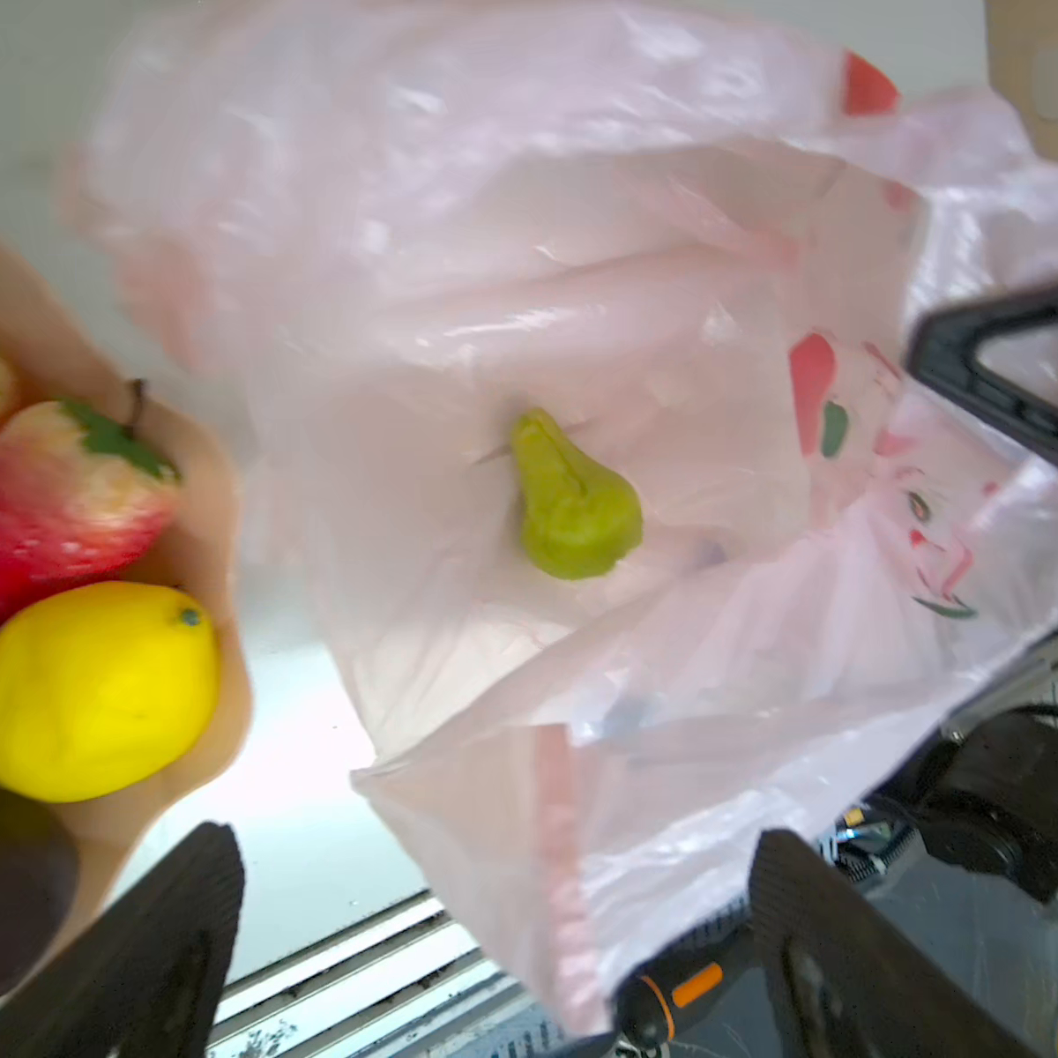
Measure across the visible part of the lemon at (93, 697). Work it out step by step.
Physical size ≈ 6.3 cm
Edge pixels: (67, 591), (117, 789)
Size in the image = √((117 − 67)² + (789 − 591)²) = 204 px
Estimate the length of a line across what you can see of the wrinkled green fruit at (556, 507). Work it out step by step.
Physical size ≈ 5.5 cm
Edge pixels: (523, 547), (595, 462)
Size in the image = √((595 − 523)² + (547 − 462)²) = 111 px
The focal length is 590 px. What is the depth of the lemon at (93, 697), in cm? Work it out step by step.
Depth = focal length × physical size / size in the image = 590 × 6.3 / 204 = 18.2 cm
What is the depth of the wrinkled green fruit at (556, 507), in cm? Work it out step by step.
Depth = focal length × physical size / size in the image = 590 × 5.5 / 111 = 29.2 cm
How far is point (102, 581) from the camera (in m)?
0.20
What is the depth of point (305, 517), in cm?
29.2
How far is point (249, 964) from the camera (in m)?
0.29
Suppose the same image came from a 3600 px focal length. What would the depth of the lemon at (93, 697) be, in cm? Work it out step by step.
Depth = focal length × physical size / size in the image = 3600 × 6.3 / 204 = 111.2 cm
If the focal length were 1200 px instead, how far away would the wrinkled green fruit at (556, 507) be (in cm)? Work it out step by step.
Depth = focal length × physical size / size in the image = 1200 × 5.5 / 111 = 59.5 cm
